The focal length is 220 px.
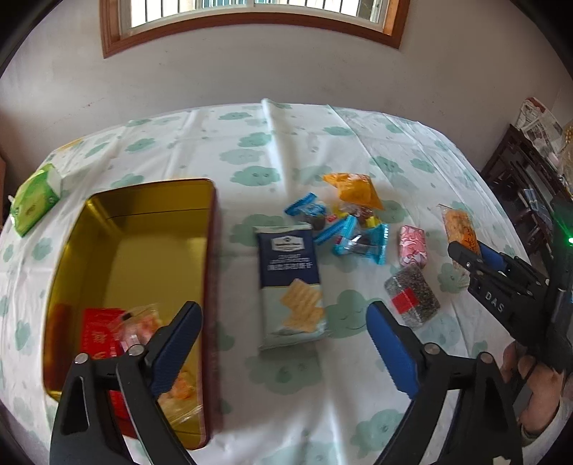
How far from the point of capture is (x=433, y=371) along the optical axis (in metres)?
0.06

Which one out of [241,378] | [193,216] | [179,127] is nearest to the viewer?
[241,378]

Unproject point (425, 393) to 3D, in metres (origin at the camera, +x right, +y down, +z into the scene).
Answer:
(0.045, 0.048, 0.047)

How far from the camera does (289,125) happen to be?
383 millimetres

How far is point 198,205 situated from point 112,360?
20.2 cm

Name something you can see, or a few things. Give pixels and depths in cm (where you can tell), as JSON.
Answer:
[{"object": "dark wooden shelf", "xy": [530, 186]}, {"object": "clear snack bag", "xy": [143, 322]}, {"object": "gold tin", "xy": [150, 186], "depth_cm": 20.1}, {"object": "pink packet", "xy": [412, 243], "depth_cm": 21.5}, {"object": "green tissue pack", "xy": [34, 200]}, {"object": "dark seed packet", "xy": [412, 300], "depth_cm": 17.7}]

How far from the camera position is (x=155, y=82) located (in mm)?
746

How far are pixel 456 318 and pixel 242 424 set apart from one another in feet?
0.83

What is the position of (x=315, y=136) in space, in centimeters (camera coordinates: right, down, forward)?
(5.5, -19.3, 36.4)

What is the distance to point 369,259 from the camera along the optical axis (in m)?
0.23

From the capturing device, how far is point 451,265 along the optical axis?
0.23 meters

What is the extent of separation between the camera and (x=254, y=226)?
9.51 inches

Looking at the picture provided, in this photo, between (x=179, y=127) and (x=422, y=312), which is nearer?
(x=422, y=312)

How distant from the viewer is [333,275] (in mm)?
215

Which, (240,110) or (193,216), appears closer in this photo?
(193,216)

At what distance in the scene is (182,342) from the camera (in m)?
0.09

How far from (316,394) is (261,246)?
144mm

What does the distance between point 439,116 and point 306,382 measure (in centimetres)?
168.3
